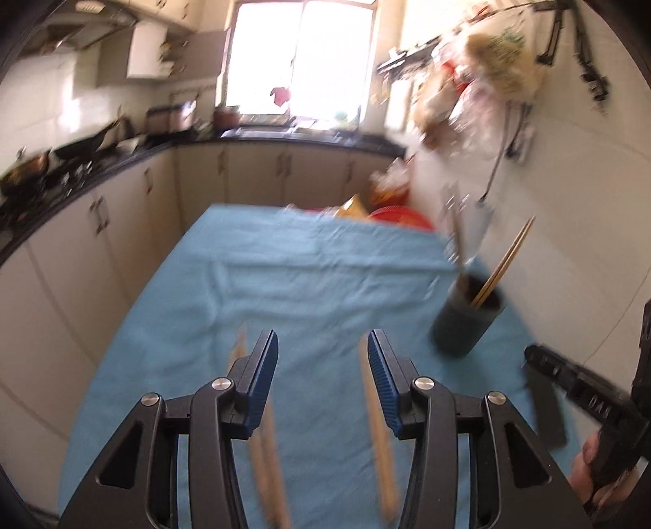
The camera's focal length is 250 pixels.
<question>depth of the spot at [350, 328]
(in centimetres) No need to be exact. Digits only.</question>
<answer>34</answer>
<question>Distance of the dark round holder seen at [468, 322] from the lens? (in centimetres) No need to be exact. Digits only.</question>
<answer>26</answer>
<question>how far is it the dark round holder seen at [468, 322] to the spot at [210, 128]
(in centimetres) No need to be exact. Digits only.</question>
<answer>196</answer>
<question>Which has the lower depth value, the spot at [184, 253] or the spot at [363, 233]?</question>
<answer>spot at [184, 253]</answer>
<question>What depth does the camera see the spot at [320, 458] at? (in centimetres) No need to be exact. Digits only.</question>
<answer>19</answer>
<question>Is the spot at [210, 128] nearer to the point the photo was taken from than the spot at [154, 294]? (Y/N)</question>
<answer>N.</answer>
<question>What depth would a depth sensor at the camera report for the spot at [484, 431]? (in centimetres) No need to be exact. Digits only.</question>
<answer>5</answer>
